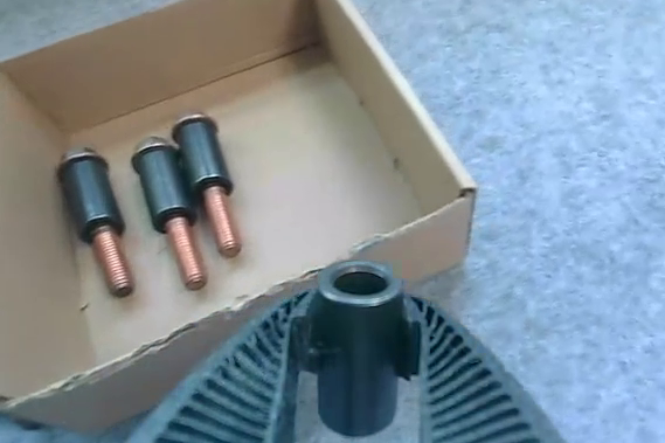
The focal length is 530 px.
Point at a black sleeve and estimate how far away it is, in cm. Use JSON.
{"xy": [355, 379], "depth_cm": 11.9}
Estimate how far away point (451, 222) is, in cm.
17.7
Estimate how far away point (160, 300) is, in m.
0.21
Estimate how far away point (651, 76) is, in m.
0.26
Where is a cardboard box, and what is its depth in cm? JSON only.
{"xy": [392, 132], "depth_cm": 22.5}
